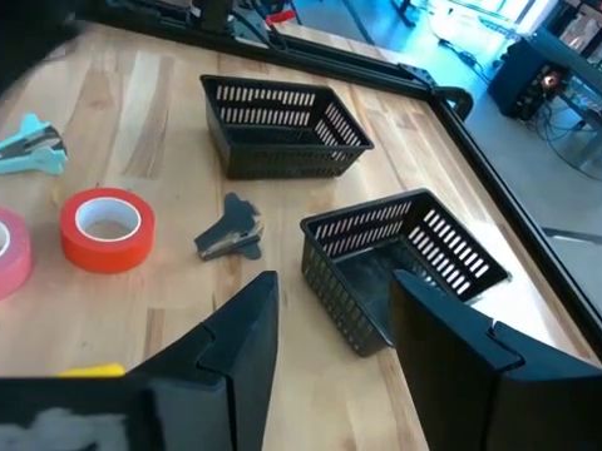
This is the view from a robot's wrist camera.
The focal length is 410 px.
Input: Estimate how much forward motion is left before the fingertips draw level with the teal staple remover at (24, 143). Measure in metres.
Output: 0.220 m
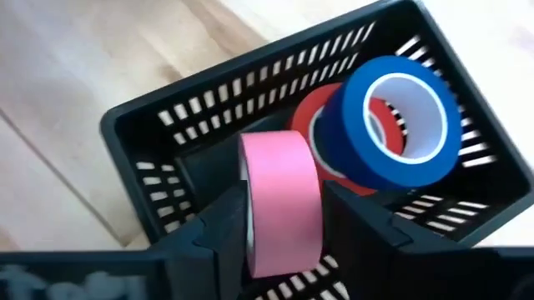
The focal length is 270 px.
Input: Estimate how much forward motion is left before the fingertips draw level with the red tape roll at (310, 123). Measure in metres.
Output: 0.039 m
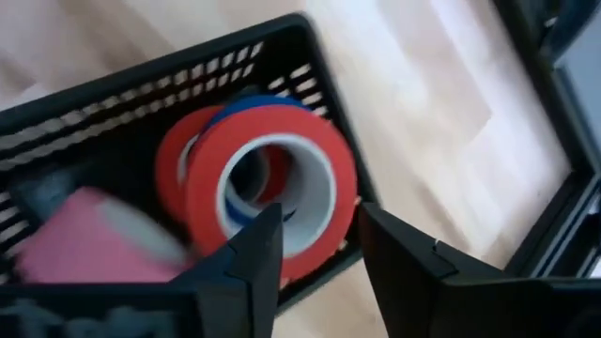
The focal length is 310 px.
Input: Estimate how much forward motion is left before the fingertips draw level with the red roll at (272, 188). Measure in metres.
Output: 0.039 m
